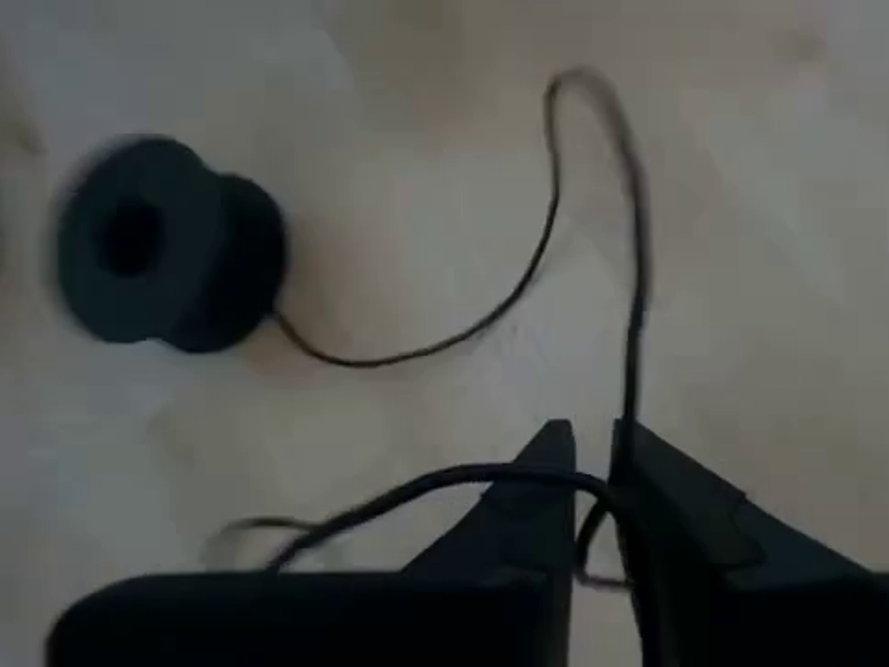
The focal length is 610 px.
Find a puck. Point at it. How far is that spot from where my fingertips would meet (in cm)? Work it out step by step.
Where the fingertips would meet: pixel (594, 439), depth ≈ 10.9 cm
Puck: pixel (171, 241), depth ≈ 17.9 cm
Forward = object depth − fingertip depth = 17.9 − 10.9 = 7.0 cm
Right of the fingertips ≈ -11.9 cm
Down from the fingertips ≈ -4.7 cm
Distance = √(forward² + right² + down²) = √(7.0² + (-11.9)² + (-4.7)²) = 14.6 cm
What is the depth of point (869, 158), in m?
0.170
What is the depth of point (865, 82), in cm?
17.4
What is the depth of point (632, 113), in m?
0.189
